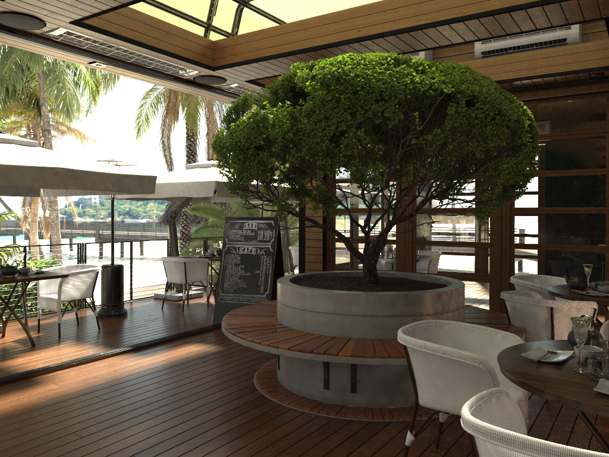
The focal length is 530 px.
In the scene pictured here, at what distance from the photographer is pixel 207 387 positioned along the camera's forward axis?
4.33 meters

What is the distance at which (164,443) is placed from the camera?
10.7 ft

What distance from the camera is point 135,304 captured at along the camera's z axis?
8338mm

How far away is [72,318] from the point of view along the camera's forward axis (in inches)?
283

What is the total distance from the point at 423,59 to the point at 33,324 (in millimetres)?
5879

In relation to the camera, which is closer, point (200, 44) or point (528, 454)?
point (528, 454)

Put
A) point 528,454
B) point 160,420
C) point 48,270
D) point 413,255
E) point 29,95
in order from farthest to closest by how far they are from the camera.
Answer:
1. point 29,95
2. point 413,255
3. point 48,270
4. point 160,420
5. point 528,454

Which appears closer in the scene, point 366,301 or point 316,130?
point 316,130

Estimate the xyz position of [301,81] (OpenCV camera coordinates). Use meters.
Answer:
(-0.02, -0.92, 3.53)

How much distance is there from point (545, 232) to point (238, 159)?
4460 millimetres

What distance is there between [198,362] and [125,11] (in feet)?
10.8

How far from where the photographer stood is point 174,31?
519cm

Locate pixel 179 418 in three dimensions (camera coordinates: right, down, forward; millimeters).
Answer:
(-868, 1394, 3673)

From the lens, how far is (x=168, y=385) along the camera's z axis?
4.39 metres

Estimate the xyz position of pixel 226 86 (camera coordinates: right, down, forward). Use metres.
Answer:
(-0.94, -1.59, 6.35)

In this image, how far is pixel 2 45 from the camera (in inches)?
918

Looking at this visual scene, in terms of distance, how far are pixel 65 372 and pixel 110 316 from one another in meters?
2.49

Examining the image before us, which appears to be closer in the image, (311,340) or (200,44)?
(311,340)

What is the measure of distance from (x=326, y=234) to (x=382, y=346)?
15.1 feet

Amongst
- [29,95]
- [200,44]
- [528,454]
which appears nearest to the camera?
[528,454]

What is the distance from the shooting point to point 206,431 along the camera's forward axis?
3.46 m

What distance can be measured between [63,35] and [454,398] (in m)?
4.34

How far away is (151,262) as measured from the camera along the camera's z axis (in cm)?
3884
